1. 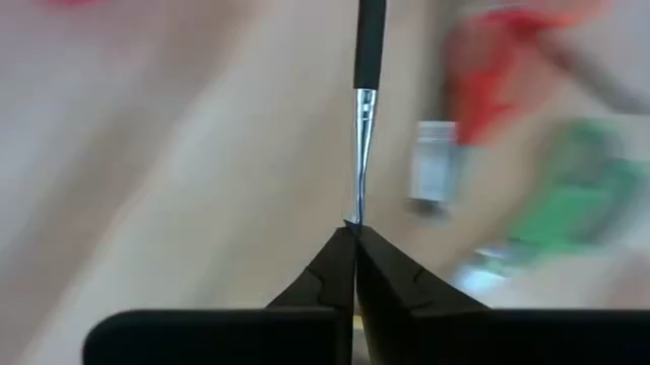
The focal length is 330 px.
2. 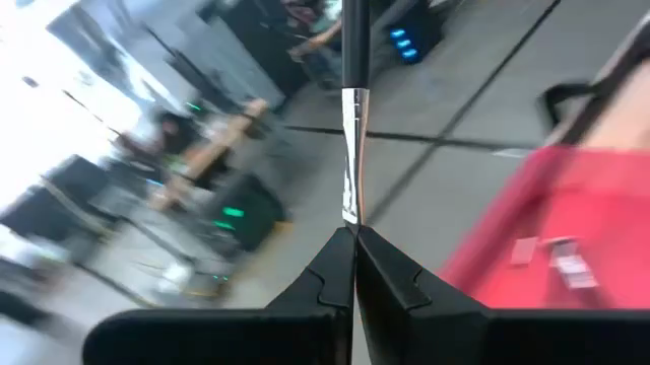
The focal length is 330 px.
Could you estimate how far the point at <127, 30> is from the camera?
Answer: around 309.2 cm
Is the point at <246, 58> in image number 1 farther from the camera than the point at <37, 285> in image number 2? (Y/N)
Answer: N
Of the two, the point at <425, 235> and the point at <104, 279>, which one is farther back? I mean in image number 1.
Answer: the point at <425, 235>
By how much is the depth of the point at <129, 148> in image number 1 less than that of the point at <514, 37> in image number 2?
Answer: 249.8 cm
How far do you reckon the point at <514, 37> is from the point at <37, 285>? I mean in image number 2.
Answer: around 422.1 cm
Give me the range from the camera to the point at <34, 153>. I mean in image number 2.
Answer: around 274.6 cm
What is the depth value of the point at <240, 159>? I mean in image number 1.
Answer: around 14.8 cm
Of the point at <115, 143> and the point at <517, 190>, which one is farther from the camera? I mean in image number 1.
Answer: the point at <517, 190>
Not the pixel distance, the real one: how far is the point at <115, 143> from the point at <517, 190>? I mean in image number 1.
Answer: around 20.3 cm
